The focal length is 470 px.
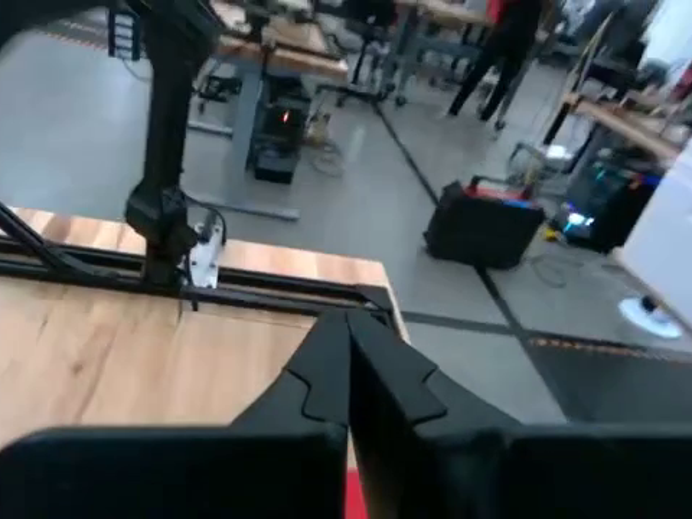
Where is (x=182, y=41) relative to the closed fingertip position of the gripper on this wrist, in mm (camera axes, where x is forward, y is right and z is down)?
(358, -170, -245)

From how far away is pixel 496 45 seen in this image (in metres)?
4.285

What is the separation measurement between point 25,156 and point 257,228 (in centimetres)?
128.2

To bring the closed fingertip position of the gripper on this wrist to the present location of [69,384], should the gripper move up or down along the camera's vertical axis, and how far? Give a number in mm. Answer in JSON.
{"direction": "down", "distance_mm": 136}

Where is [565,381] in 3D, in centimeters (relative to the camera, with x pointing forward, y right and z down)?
(202.5, 90.1, 50.3)

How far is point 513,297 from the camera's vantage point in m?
2.451

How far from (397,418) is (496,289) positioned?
8.295ft

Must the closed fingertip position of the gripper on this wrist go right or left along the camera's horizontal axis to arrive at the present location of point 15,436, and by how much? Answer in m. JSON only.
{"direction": "left", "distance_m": 0.359}

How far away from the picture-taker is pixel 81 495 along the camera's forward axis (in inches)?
1.30

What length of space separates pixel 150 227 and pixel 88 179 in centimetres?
199.9

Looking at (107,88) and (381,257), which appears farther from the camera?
(107,88)

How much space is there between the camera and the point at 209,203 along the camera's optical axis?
2387mm

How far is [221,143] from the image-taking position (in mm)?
3055

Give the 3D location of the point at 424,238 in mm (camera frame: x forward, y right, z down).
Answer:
(2669, 431, -118)

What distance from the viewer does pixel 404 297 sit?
7.166 ft

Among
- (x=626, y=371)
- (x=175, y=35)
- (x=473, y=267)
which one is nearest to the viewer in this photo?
(x=175, y=35)

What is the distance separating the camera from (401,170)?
3438 mm

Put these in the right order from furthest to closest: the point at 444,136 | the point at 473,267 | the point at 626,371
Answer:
1. the point at 444,136
2. the point at 473,267
3. the point at 626,371

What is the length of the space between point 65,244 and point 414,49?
13.566 ft

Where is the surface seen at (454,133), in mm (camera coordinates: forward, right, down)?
(4518, 1015, -1194)

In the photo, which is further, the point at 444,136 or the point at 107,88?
the point at 444,136

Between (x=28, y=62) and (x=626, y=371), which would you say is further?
(x=28, y=62)

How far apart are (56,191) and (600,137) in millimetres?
3422

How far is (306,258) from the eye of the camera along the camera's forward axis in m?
0.893

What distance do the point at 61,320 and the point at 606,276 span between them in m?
3.004

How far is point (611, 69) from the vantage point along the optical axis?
134.27 inches

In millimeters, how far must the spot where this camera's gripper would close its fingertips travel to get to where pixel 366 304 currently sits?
703
